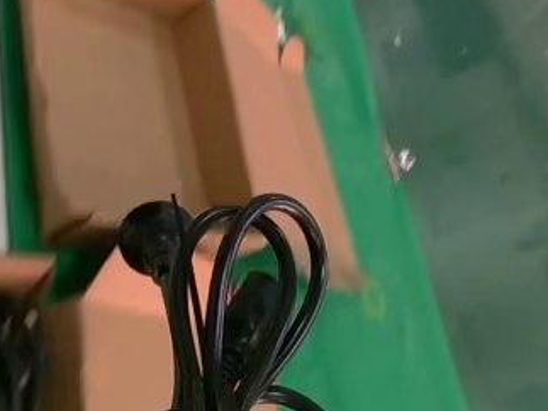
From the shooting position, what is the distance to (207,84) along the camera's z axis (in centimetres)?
58.9

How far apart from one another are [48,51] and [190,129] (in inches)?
6.07

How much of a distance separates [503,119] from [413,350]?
13.016 feet

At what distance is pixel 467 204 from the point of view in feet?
11.46

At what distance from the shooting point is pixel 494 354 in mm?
3187

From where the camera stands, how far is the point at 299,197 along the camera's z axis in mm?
676

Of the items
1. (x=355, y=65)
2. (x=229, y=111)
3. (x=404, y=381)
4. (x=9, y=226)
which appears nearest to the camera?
(x=9, y=226)

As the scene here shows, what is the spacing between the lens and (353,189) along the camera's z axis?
2.627ft

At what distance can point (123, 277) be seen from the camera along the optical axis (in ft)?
1.34

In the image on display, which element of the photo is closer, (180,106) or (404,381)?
(180,106)

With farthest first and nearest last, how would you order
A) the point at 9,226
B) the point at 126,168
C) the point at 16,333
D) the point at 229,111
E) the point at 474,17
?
the point at 474,17
the point at 229,111
the point at 126,168
the point at 9,226
the point at 16,333

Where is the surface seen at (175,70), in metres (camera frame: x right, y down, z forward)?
(-0.091, -0.125, 0.604)

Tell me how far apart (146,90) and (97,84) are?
0.184ft

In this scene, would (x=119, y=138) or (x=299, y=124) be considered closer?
(x=119, y=138)

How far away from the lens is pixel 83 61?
0.51 metres

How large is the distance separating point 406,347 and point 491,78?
4042mm

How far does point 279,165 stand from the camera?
2.108ft

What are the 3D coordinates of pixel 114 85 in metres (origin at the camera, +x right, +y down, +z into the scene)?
(-0.131, -0.098, 0.530)

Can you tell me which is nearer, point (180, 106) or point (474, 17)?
point (180, 106)

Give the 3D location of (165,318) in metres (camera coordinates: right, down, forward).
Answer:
(-0.074, 0.076, 0.450)

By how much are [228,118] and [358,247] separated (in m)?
0.26

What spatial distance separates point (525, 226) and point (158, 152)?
382.9 cm

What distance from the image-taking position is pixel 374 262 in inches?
30.53
